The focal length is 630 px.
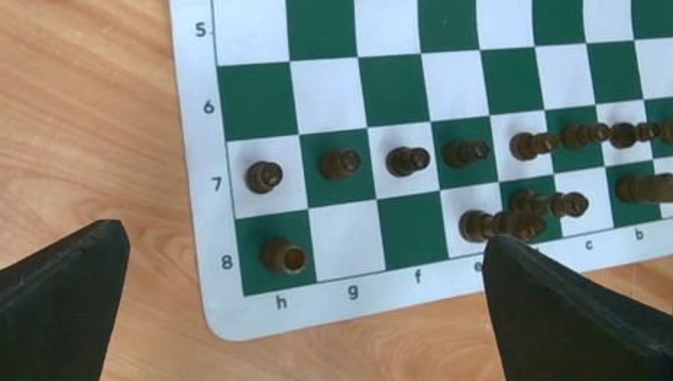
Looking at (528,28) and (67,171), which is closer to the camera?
(67,171)

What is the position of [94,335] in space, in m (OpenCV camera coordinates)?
(-0.051, 0.030, 0.129)

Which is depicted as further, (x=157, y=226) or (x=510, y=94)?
(x=510, y=94)

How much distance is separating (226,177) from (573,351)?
218 millimetres

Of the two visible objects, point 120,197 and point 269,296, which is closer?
point 120,197

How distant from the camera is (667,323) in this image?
0.309ft

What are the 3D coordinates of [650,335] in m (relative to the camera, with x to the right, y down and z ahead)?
(0.043, 0.020, 0.088)

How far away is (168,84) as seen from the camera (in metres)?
0.290

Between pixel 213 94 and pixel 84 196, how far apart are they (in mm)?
76

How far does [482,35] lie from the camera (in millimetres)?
349

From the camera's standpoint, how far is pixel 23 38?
268 millimetres

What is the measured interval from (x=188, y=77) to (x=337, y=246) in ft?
0.362

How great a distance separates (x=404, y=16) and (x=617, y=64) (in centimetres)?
14.3

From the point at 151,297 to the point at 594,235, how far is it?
0.250 metres

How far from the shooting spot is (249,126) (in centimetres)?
30.2

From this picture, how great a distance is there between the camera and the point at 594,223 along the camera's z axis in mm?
370

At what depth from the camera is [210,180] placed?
0.964ft

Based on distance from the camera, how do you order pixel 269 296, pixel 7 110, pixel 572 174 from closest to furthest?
1. pixel 7 110
2. pixel 269 296
3. pixel 572 174

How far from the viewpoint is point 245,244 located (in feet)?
0.978

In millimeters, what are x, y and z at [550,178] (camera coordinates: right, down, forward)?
(121, -7, 361)

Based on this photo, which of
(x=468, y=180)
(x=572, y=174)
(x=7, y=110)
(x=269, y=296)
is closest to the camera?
(x=7, y=110)

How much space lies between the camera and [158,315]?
28.4 centimetres

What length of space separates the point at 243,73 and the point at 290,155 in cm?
4.6
